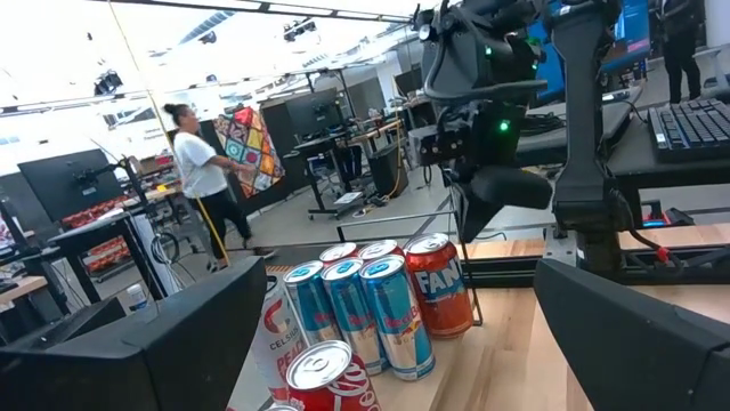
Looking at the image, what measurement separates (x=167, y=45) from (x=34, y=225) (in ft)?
10.58

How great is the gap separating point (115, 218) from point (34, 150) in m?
2.62

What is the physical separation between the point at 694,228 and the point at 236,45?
569.5 cm

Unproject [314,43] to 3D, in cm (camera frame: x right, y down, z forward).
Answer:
(-80.3, -244.9, 546.5)

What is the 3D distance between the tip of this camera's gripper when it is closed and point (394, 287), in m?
0.28

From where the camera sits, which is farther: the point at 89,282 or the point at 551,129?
the point at 89,282

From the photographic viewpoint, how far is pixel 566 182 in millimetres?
527

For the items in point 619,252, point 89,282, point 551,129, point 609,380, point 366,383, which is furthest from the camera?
point 89,282

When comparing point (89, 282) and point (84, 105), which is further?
point (84, 105)

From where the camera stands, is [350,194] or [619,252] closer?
[619,252]

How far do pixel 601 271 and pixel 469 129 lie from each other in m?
0.35

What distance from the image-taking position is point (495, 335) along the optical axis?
511 millimetres

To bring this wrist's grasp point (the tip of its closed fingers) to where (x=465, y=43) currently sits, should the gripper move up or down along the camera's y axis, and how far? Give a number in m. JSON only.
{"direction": "up", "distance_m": 0.152}

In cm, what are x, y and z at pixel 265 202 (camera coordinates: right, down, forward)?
(-163.5, -10.0, 586.1)

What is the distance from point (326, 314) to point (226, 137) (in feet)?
18.68

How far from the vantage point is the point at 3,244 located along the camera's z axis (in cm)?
248.8

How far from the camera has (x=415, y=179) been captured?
4.95m

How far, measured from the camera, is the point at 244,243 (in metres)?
4.53

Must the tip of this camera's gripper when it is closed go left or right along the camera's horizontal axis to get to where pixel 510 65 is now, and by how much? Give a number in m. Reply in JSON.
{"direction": "right", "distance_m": 0.115}

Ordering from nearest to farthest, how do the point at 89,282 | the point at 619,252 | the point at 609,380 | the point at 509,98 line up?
the point at 609,380 → the point at 509,98 → the point at 619,252 → the point at 89,282

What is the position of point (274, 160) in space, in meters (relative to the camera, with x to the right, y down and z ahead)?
(-1.502, -0.775, 5.905)

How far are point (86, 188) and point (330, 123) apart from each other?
8.107ft

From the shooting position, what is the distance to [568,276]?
9.1 cm

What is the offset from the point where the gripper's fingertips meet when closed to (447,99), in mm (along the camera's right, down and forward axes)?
(58, -113, 207)

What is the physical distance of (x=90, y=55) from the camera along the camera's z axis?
467.2cm

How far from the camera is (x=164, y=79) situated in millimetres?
4962

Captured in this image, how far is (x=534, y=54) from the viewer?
0.34 metres
